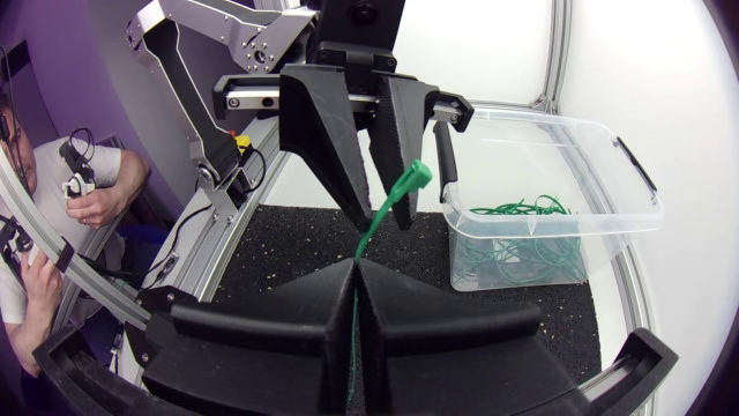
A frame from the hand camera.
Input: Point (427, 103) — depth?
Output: I'd estimate 137 millimetres.
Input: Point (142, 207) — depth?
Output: I'd estimate 1319 millimetres.
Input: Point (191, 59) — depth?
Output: I'd estimate 1194 millimetres.
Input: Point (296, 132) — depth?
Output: I'd estimate 135 millimetres.
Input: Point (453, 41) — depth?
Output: I'd estimate 545 millimetres.
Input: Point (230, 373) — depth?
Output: I'd estimate 31 millimetres.
